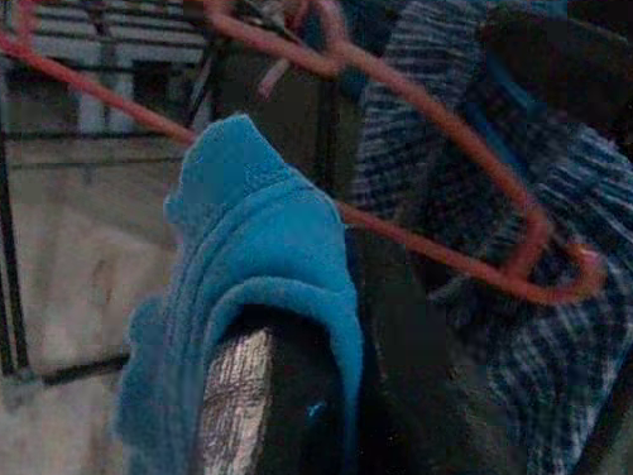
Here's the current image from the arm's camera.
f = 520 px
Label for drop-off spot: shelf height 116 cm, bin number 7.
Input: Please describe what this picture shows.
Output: A bright blue cloth is draped over a dark object in front of an orange-red plastic hanger, with dark checked fabric hanging behind on the right.
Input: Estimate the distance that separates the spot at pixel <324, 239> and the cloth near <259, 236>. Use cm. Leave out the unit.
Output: 1.0
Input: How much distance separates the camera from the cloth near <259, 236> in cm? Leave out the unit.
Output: 7.5
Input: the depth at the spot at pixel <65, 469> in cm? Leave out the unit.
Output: 70.8
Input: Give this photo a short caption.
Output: Blue cloth beside a plastic clothes hanger
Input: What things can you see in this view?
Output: There is a blue cloth, an orange-red plastic hanger, checked fabric and a dark metal frame.
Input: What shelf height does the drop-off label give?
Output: The label gives a shelf height of 116 cm.
